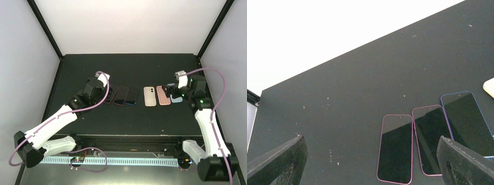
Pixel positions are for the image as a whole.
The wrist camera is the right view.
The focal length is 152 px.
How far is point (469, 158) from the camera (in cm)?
6.7
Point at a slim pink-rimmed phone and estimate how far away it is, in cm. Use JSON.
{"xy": [396, 149], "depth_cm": 33.2}
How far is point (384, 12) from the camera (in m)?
0.519
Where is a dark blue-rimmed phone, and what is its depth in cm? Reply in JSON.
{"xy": [468, 117], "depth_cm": 32.2}
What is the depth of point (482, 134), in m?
0.298
